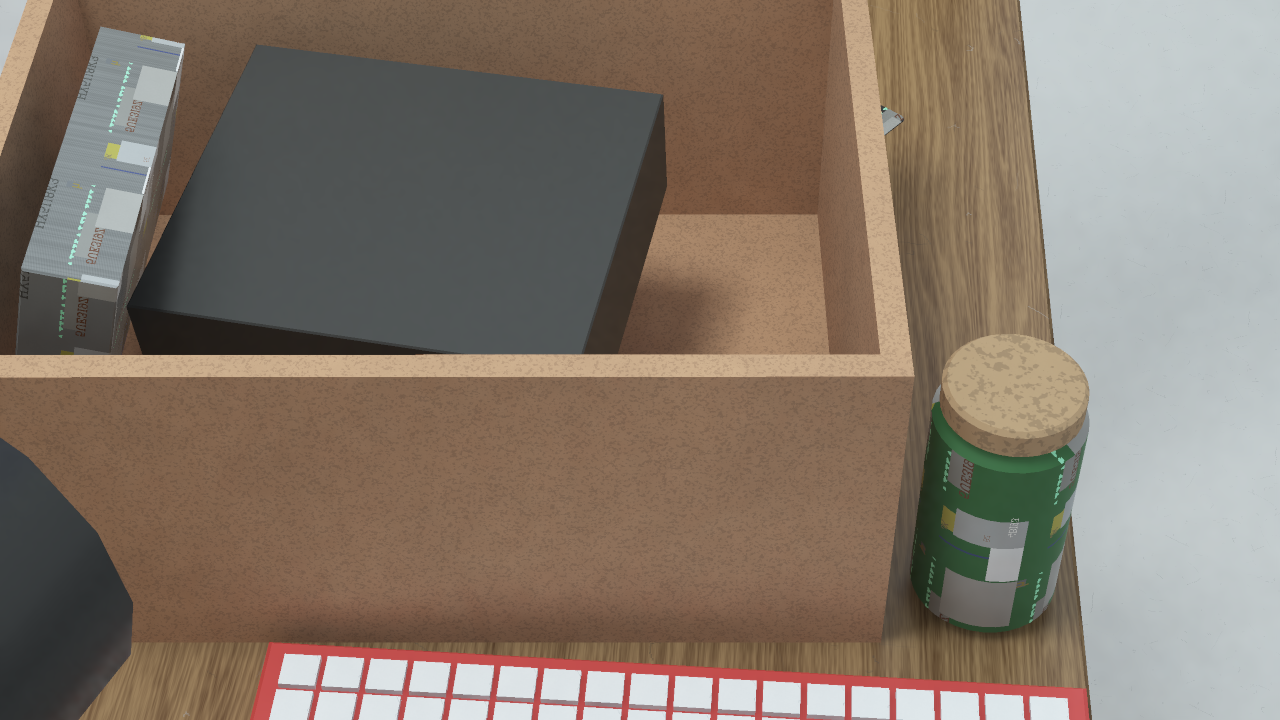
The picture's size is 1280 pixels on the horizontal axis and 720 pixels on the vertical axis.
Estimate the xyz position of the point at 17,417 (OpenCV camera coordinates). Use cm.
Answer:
(-24.9, 2.3, 84.2)

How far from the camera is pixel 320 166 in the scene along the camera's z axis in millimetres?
965

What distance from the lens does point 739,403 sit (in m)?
0.83

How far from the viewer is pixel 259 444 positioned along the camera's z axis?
2.798 ft

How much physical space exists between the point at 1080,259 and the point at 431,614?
1.59 m

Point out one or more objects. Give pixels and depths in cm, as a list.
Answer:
- jar [999,481]: 87.0 cm

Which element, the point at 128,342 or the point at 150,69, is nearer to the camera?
the point at 150,69

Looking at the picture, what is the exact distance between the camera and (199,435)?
0.85 m

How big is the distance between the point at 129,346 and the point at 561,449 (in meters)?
0.32

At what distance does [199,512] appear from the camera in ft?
2.90

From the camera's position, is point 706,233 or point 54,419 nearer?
point 54,419

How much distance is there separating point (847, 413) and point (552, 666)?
0.18 metres

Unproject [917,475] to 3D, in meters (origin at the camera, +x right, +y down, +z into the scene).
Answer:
(0.134, 0.056, 1.015)

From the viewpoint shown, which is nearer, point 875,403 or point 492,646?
point 875,403

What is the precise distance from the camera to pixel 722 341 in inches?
42.37

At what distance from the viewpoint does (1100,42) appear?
267.6 cm

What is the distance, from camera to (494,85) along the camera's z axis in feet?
3.27

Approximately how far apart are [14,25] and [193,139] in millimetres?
1729
